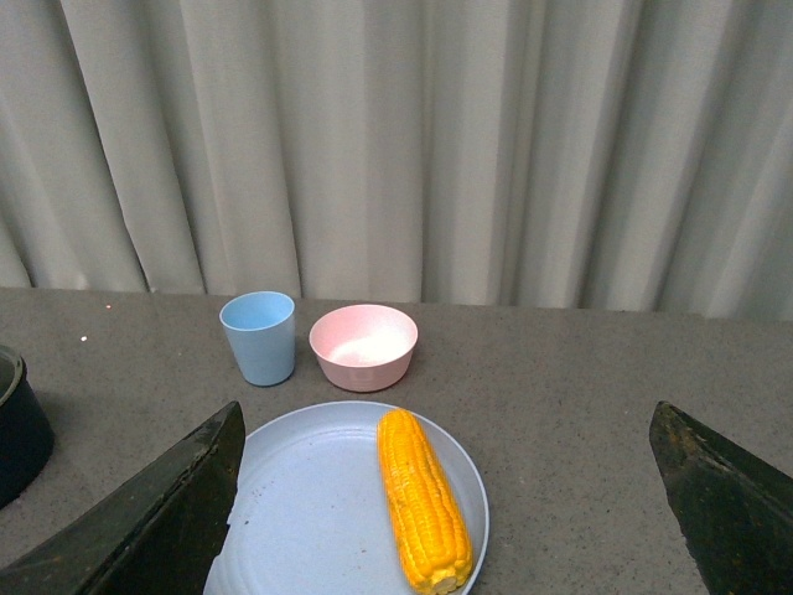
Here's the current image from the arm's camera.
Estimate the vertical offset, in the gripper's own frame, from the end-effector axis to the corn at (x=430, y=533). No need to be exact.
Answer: down by 23 cm
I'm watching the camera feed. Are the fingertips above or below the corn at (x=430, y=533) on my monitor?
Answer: above
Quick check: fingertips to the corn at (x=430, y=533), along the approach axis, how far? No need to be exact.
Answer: 13 cm
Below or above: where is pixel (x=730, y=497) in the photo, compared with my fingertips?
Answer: below
